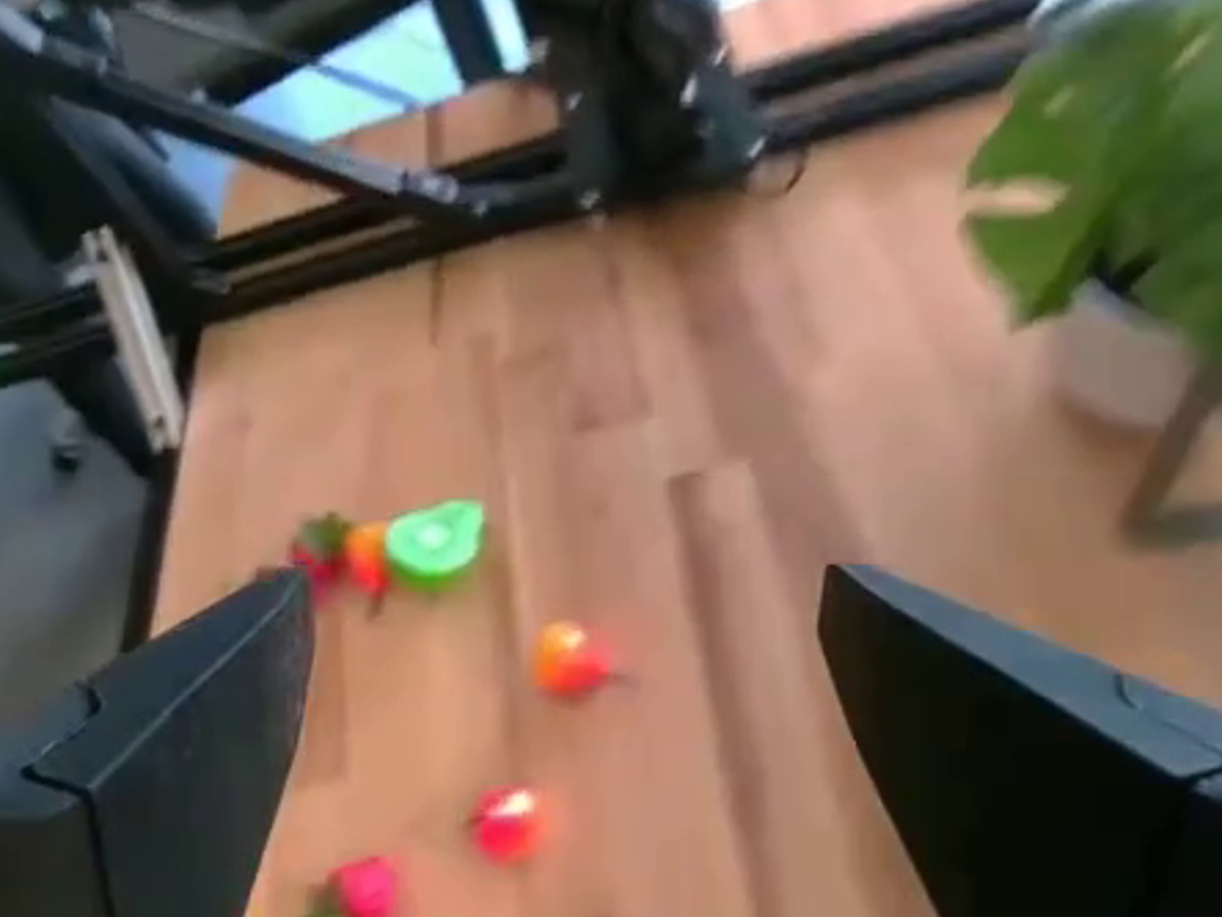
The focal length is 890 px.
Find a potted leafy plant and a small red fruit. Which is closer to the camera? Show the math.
Potted leafy plant: at (1162, 224), depth ≈ 26.5 cm
Small red fruit: at (510, 813), depth ≈ 38.7 cm
Depths: 26.5 < 38.7
Answer: potted leafy plant
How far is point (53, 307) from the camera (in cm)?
70.7
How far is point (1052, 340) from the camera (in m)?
0.424
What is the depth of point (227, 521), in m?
0.554
